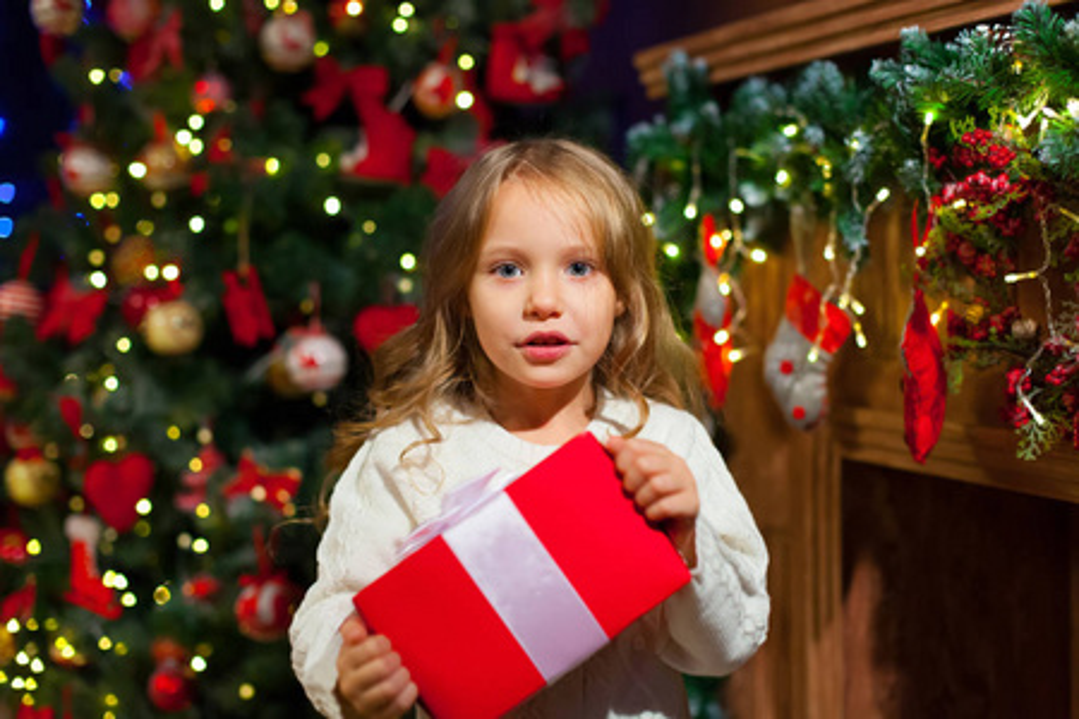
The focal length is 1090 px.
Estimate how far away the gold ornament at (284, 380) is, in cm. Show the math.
Edges: (273, 359), (296, 398)
True span ~ 8.9 cm
Span in pixels = sqrt((296 - 273)**2 + (398 - 359)**2) = 45 px
Depth = focal length * true span / span in pixels = 1090 * 8.9 / 45 = 215.6 cm
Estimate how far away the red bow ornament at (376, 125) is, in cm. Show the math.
Edges: (328, 56), (383, 181)
True span ~ 28.1 cm
Span in pixels = sqrt((383 - 328)**2 + (181 - 56)**2) = 137 px
Depth = focal length * true span / span in pixels = 1090 * 28.1 / 137 = 223.6 cm
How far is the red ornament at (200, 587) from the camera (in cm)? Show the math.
Edges: (181, 587), (219, 587)
True span ~ 7.6 cm
Span in pixels = 219 - 181 = 38 px
Depth = focal length * true span / span in pixels = 1090 * 7.6 / 38 = 218.0 cm
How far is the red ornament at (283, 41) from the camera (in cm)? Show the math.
Edges: (284, 12), (284, 72)
True span ~ 11.7 cm
Span in pixels = 72 - 12 = 60 px
Depth = focal length * true span / span in pixels = 1090 * 11.7 / 60 = 212.6 cm
